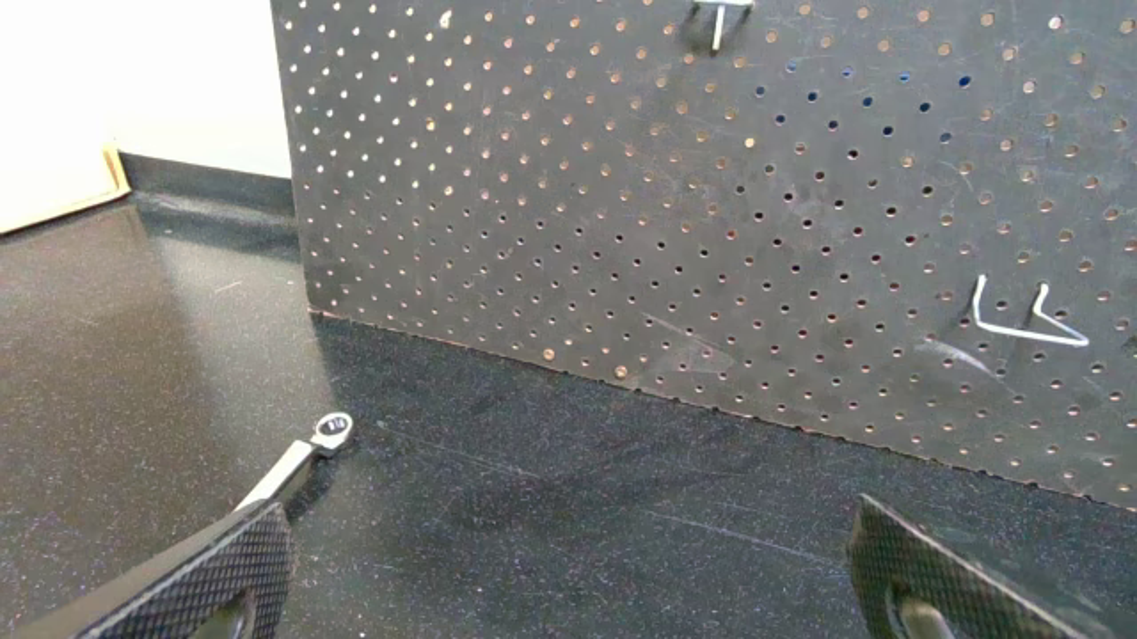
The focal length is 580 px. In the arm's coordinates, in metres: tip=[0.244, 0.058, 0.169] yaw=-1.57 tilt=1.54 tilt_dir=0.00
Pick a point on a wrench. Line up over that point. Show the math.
Wrench: at (306, 451)
Spot straight below the gripper: below the picture
Gap right in the picture ≈ -0.137 m
Gap up in the picture ≈ 0.163 m
Picture right, in the arm's axes = (cos(yaw), sin(yaw)) = (cos(-1.57), sin(-1.57)) = (0.001, -1.000)
Picture up, in the arm's axes = (-sin(yaw), cos(yaw)) = (1.000, 0.001)
Move = gap right · picture right + gap up · picture up = -0.137 · (0.001, -1.000) + 0.163 · (1.000, 0.001) = (0.163, 0.137) m
Goal = tip + move = (0.244, 0.058) + (0.163, 0.137) = (0.407, 0.195) m
Length of the move = √(0.163² + 0.137²) = 0.213 m
Lined up to begin with (within 0.02 m)? 0.213 ≥ 0.02, so no
